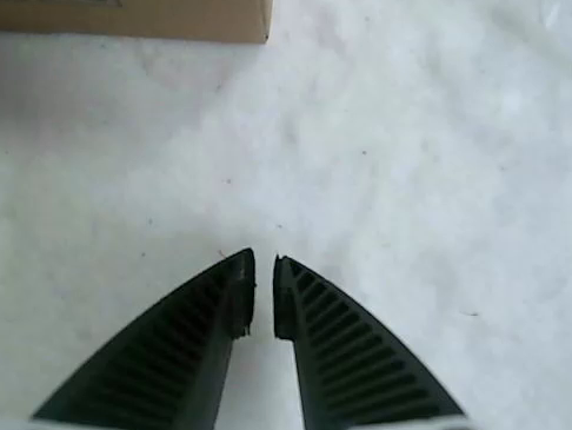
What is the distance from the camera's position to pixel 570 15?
0.182 meters

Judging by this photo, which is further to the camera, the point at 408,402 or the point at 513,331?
the point at 513,331

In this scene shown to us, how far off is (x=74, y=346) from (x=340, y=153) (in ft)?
0.357

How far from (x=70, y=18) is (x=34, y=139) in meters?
0.043

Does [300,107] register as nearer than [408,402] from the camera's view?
No

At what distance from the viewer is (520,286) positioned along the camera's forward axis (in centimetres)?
17.5

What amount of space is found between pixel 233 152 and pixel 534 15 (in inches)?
4.41

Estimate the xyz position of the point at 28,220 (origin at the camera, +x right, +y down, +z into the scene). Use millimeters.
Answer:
(-87, 2, 179)

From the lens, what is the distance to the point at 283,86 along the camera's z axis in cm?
18.2

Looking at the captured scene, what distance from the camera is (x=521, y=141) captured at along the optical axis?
0.180m

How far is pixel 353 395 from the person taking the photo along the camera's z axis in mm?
91

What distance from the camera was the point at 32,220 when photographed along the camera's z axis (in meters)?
0.179

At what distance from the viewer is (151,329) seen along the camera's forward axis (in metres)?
0.107

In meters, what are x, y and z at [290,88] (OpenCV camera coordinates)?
(0.001, -0.043, 0.182)

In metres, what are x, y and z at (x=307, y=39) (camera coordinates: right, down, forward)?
(0.008, -0.061, 0.184)

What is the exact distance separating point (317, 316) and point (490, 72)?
116 mm

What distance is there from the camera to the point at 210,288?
126 millimetres

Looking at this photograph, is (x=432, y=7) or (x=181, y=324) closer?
(x=181, y=324)

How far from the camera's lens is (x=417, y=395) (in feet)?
0.294

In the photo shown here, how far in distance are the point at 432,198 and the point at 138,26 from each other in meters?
0.113

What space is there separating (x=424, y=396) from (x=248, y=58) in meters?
0.131
